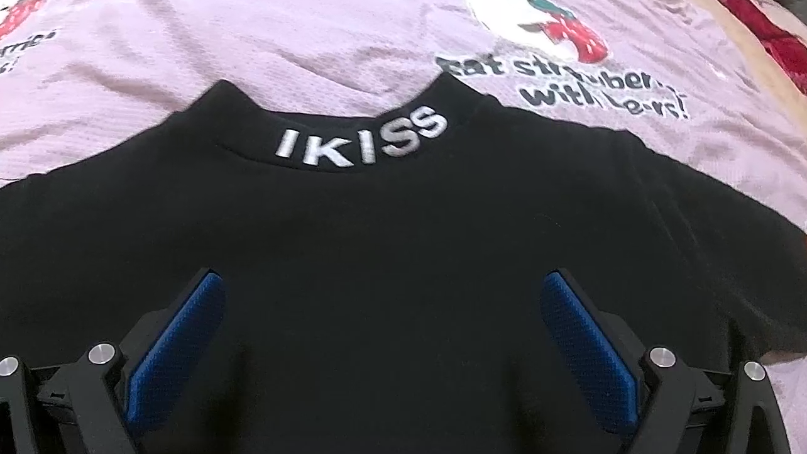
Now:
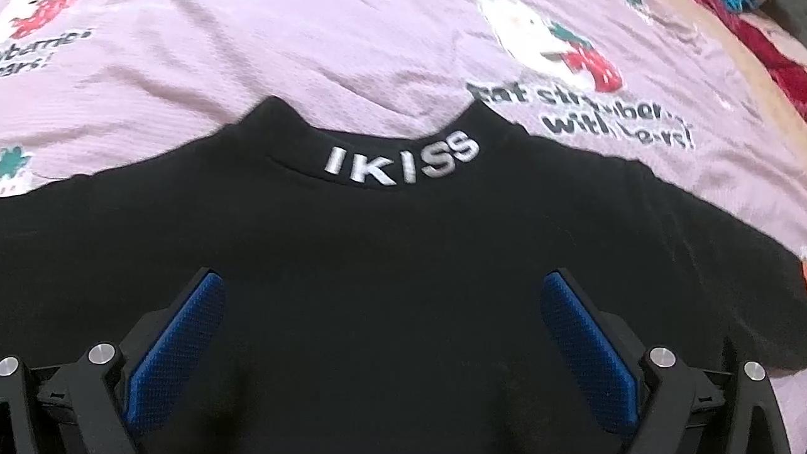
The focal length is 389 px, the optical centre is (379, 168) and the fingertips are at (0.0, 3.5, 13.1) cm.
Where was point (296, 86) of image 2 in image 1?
[252, 69]
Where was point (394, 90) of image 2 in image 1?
[356, 67]
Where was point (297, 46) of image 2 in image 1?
[256, 29]
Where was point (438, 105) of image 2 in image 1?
[404, 81]
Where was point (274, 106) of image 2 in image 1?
[224, 91]
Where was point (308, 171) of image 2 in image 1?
[257, 157]
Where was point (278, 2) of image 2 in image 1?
out of view
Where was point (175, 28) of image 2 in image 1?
[134, 21]
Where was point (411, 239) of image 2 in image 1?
[370, 224]
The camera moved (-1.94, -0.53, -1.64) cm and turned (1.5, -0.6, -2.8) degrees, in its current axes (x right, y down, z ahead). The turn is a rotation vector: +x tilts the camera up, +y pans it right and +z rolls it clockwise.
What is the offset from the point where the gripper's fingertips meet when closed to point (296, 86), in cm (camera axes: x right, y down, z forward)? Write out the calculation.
In image 1: (252, 69)
Lens distortion: too large to triangulate
Estimated depth ≈ 24.7 cm
Right of the camera ≈ -5.5 cm
Down from the camera ≈ -5.4 cm
From the fingertips = (right, down, depth) - fingertips = (-5.5, -5.4, 24.7) - (0.0, 3.5, 13.1) = (-5.5, -8.9, 11.6) cm
Between the fingers? no
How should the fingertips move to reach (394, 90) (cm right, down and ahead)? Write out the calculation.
In image 1: (356, 67)
Lens distortion: small
Without the rotation = (356, 67) rotated by (-1.5, 0.6, 2.8) degrees = (365, 77)
Shift in x = 365 - 394 = -29 px
Pixels from centre = 365 - 379 = -14 px
Depth = (focal length * move right - pixels from centre * move ahead) / shift = (389 * (-1.94) - (-14) * (-1.64)) / (-29) = (-754.66 - 22.96) / (-29) = -777.62 / (-29) = 26.8 cm
Right of the camera = (x - centre x) * depth / focal length = (394 - 379) * 26.8 / 389 = 1.0 cm
Down from the camera = (y - centre y) * depth / focal length = (90 - 168) * 26.8 / 389 = -5.4 cm
From the fingertips = (right, down, depth) - fingertips = (1.0, -5.4, 26.8) - (0.0, 3.5, 13.1) = (1.0, -8.9, 13.7) cm
Between the fingers? no
